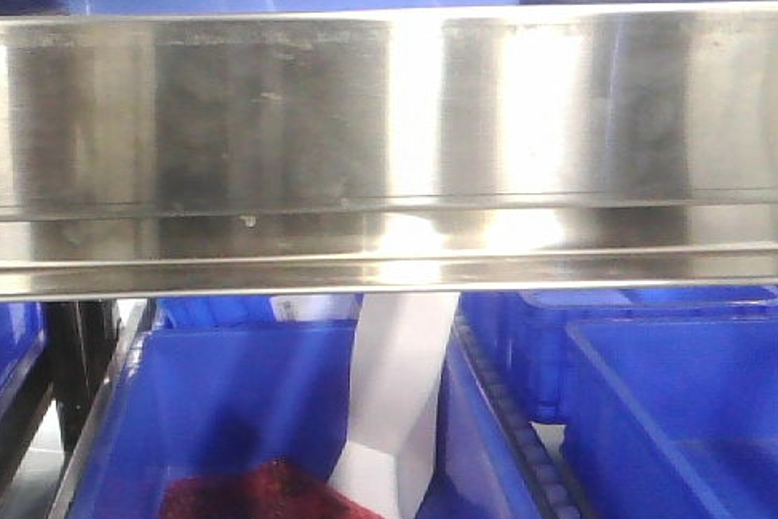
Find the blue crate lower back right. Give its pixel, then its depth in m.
(527, 328), 0.994 m
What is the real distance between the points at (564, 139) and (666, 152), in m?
0.036
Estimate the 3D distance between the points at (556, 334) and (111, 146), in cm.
82.3
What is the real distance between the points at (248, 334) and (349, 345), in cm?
11.4
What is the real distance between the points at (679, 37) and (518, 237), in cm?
9.3
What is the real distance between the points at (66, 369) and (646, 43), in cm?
114.9
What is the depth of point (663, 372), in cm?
91.6
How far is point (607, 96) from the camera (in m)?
0.267
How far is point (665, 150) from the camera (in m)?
0.272
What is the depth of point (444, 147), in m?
0.269
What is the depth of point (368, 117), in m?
0.266
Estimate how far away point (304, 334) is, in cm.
88.9
